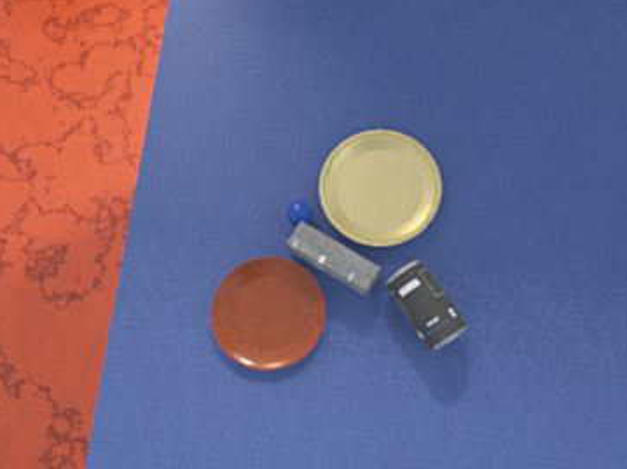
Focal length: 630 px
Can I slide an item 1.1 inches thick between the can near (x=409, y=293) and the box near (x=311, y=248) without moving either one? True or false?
False.
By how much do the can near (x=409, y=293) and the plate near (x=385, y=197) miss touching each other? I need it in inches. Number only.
1.6
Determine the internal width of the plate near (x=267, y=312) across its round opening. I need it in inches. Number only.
6.6
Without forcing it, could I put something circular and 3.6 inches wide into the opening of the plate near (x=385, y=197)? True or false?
True.
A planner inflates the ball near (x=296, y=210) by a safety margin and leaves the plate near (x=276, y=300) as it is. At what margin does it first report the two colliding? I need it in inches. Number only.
2.1
